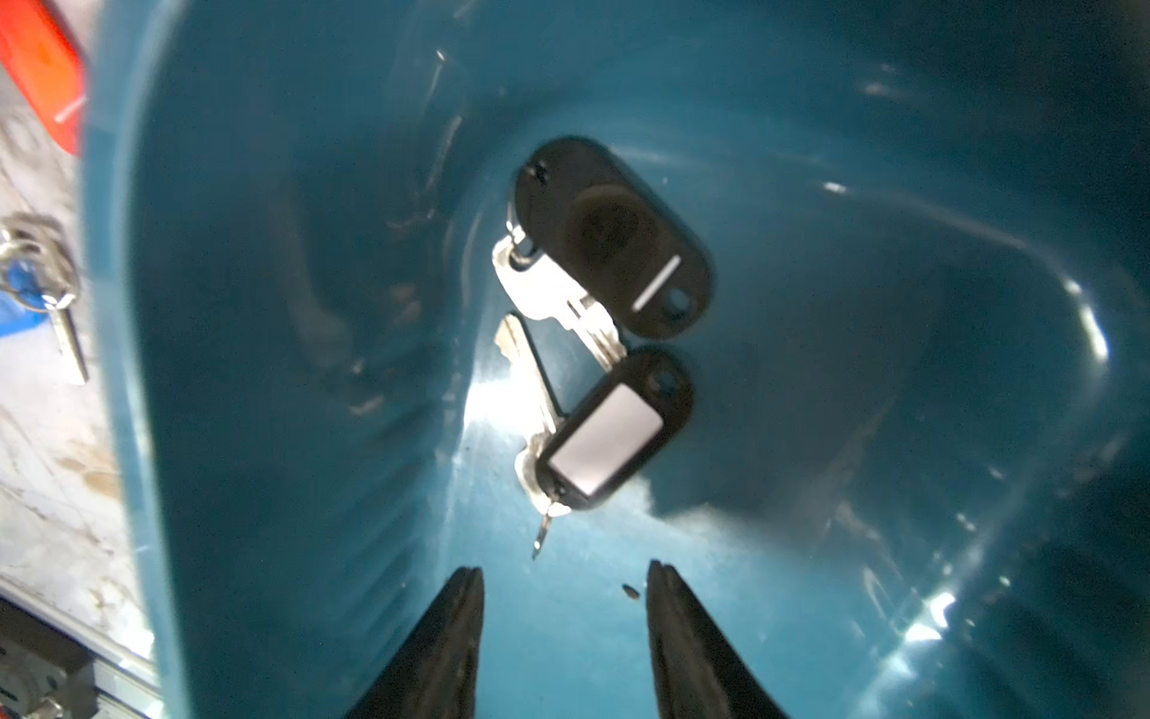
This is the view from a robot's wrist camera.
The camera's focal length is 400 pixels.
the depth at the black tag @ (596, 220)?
Looks like 0.084 m.
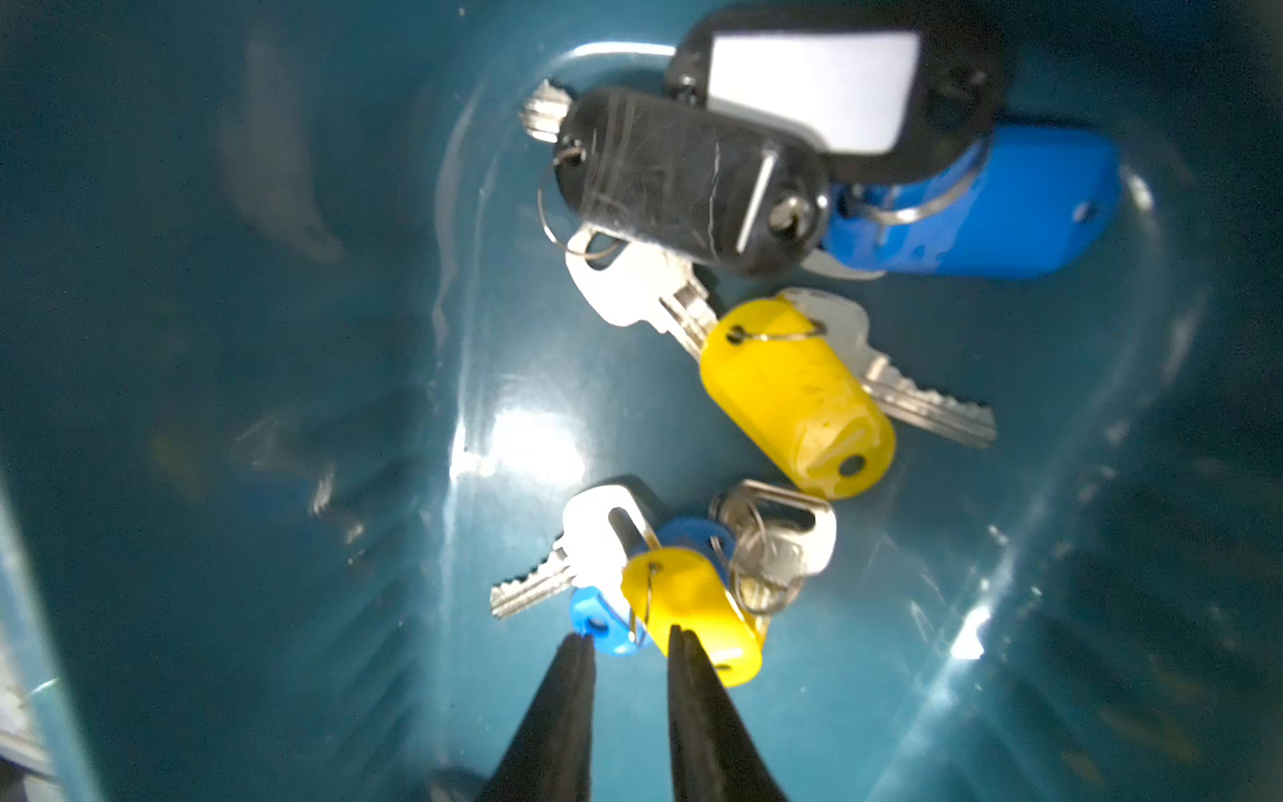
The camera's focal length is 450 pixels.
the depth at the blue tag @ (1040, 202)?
Looks like 0.074 m.
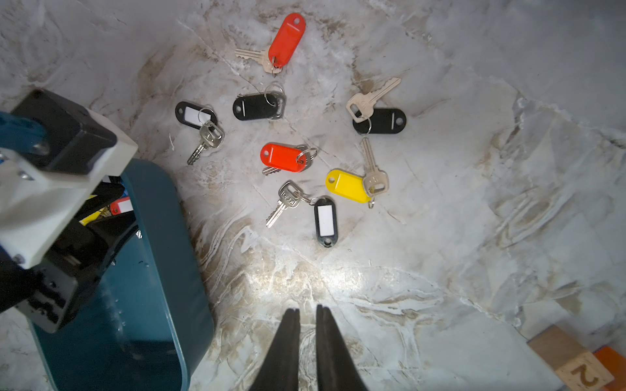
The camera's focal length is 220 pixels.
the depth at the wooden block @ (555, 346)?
Looks like 0.192 m.
